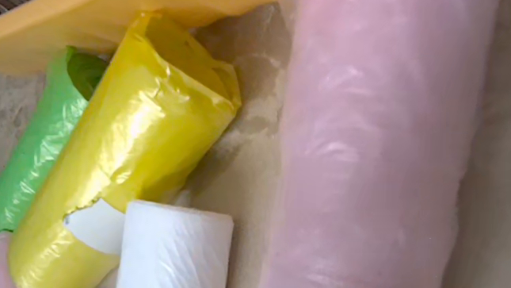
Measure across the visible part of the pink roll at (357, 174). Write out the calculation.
Real size ≈ 4.8 cm
Endpoints: (282, 161), (456, 193)
Size in the image = sqrt((456 - 282)^2 + (193 - 161)^2) = 177 px
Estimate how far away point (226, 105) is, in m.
0.206
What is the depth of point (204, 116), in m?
0.203
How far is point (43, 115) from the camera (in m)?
0.265
